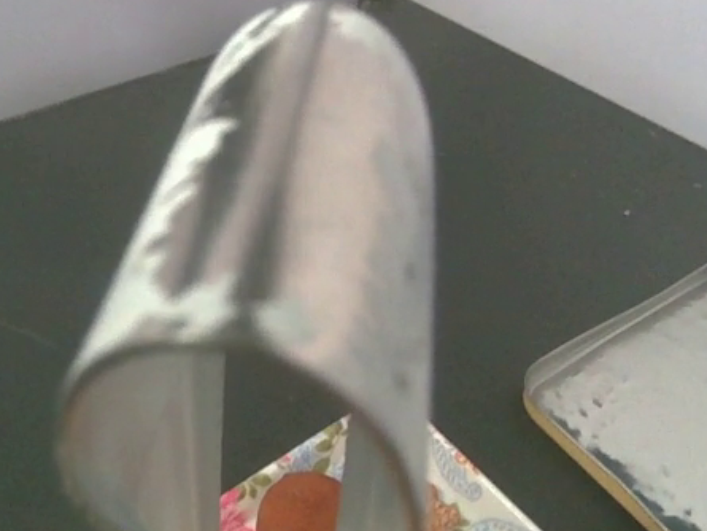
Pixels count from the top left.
1. How do the spot at (455, 212) and the spot at (653, 156) compare, which is closer to the camera?
The spot at (455, 212)
2. Measure how far the spot at (56, 313) and the spot at (661, 339) are from each other.
33.1 centimetres
3. What depth would a depth sensor at the camera report for the spot at (185, 100)?
53.4 centimetres
